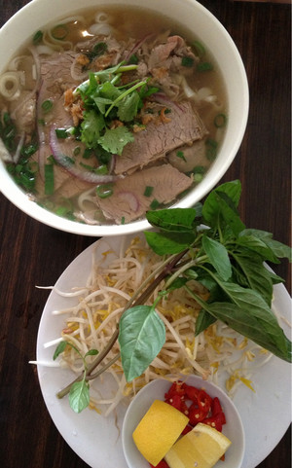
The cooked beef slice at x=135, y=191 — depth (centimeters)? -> About 57.8 cm from the camera.
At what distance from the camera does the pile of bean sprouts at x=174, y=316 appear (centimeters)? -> Roughly 58.3 cm from the viewpoint.
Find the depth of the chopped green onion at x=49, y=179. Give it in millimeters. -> That's 575 mm.
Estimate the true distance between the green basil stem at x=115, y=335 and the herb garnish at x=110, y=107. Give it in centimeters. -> I get 17.8 cm.
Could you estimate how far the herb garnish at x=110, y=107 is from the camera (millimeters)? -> That's 538 mm.
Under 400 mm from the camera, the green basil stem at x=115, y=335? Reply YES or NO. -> NO
